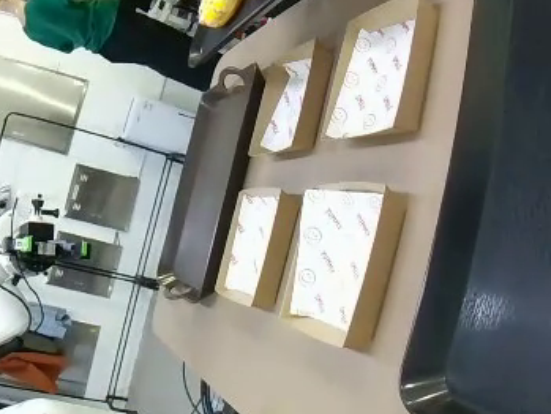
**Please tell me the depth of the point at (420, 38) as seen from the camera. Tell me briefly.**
It's roughly 504 millimetres from the lens.

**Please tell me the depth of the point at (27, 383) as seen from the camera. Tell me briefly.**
It's roughly 3706 millimetres from the lens.

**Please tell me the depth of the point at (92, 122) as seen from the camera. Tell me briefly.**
It's roughly 4168 millimetres from the lens.

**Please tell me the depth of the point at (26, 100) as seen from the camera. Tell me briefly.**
It's roughly 3954 millimetres from the lens.

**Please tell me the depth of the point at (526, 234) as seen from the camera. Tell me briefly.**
It's roughly 355 millimetres from the lens.

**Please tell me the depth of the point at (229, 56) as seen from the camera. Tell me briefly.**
It's roughly 1112 millimetres from the lens.

